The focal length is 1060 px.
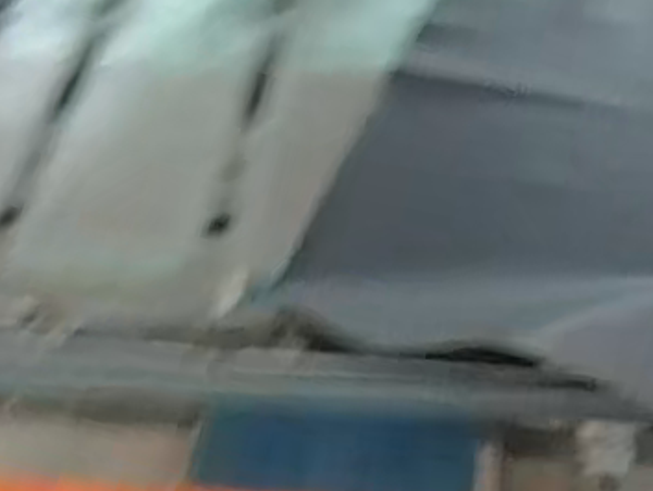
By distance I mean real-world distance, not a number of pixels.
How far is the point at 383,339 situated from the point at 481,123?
353 mm

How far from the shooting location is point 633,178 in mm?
1108

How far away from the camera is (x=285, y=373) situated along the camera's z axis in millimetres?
949

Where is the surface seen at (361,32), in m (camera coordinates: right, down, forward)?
(0.046, -0.280, 1.390)

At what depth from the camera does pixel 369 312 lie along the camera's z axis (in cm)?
95.3

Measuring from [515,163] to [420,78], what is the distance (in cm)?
18.2

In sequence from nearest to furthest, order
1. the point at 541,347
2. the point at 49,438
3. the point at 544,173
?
1. the point at 541,347
2. the point at 544,173
3. the point at 49,438

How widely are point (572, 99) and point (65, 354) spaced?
63.3 centimetres

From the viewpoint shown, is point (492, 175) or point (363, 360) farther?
point (492, 175)

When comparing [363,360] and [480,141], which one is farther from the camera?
[480,141]

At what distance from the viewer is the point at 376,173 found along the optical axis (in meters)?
1.116

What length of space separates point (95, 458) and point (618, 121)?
3.383 feet

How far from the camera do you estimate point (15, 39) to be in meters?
1.348

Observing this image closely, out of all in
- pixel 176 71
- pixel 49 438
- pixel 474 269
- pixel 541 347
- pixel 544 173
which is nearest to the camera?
pixel 541 347

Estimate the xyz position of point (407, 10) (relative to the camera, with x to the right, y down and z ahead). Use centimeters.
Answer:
(10.8, -31.2, 140.2)

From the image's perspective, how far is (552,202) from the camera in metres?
1.080

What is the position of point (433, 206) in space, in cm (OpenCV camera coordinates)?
(10.9, -3.9, 107.4)

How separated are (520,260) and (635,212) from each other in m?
0.144

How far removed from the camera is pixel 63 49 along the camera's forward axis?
136.1cm

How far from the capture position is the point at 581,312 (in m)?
0.941

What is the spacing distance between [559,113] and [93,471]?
39.73 inches

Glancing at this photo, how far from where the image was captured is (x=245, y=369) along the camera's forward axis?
957 millimetres
